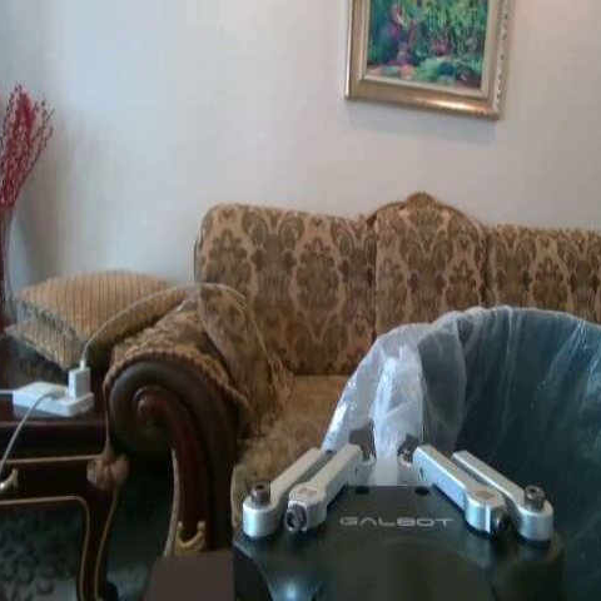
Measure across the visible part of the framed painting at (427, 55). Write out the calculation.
True span ≈ 80.4 cm
Opposite edges: (348, 51), (504, 59)
Span in pixels = √((504 − 348)² + (59 − 51)²) = 156 px
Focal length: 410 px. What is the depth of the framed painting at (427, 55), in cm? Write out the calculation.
Distance = focal length × true span ÷ span in pixels = 410 × 80.4 ÷ 156 = 211.3 cm
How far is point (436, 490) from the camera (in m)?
0.170
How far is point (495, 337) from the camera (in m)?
0.286
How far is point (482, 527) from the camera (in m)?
0.146
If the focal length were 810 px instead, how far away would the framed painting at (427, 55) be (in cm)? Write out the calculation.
Distance = focal length × true span ÷ span in pixels = 810 × 80.4 ÷ 156 = 417.5 cm
